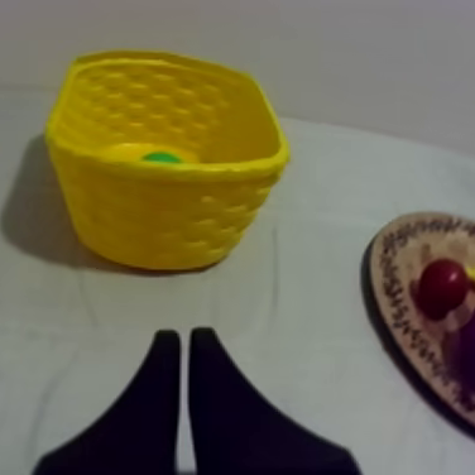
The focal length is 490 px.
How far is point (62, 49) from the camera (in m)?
0.62
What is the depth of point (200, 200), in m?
0.35
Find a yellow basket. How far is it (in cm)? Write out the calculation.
Location: (163, 215)
Opposite edges: (46, 135), (270, 187)
Size in pixels = √((270 − 46)² + (187 − 135)²) = 230 px
Actual size ≈ 17.2 cm
Distance from the camera = focal length × actual size / size in pixels = 490 × 17.2 / 230 = 36.6 cm
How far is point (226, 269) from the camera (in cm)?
43.2
